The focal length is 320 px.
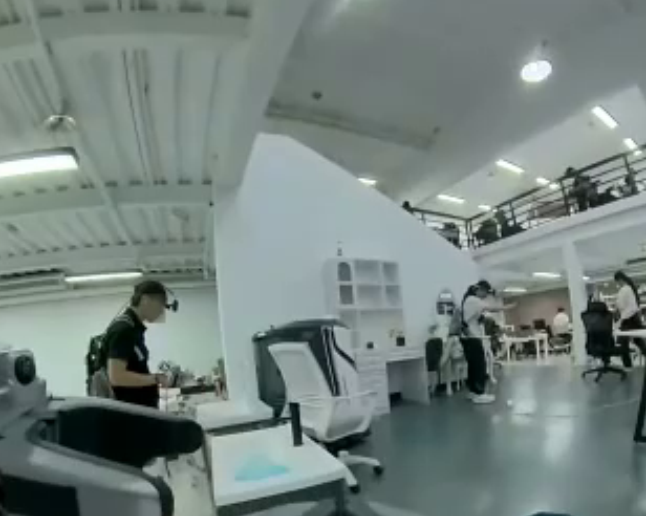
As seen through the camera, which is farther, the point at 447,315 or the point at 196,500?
the point at 447,315

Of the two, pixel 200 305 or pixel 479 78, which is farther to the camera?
pixel 479 78

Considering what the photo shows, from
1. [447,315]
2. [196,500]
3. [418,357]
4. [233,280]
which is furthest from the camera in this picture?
[447,315]

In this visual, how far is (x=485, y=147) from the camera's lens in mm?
7287

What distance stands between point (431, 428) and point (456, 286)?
2980 millimetres

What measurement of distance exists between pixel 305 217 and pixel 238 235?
1199mm

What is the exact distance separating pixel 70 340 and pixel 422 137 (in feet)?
28.315

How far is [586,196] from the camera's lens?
519.2 centimetres

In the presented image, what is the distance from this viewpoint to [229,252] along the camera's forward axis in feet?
9.647

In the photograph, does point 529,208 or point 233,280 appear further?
point 529,208

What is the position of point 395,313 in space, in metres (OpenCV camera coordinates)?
(0.973, 0.723, 4.146)

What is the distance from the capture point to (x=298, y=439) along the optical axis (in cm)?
113.6

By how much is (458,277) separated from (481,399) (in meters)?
2.287

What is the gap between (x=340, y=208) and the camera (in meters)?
4.340

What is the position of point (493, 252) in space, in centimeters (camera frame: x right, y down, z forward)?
(375.4, -25.6, 660.0)

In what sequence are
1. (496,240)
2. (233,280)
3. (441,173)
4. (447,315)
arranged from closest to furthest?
(233,280) < (447,315) < (496,240) < (441,173)

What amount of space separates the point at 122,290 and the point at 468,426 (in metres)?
5.455

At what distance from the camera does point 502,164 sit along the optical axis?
27.161 feet

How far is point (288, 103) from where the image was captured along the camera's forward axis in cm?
655.5

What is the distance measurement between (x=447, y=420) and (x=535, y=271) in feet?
19.190

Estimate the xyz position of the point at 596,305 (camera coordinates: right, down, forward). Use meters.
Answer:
(4.083, 0.463, 3.810)

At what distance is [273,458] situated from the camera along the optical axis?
1008 millimetres

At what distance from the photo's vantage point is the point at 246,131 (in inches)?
88.46
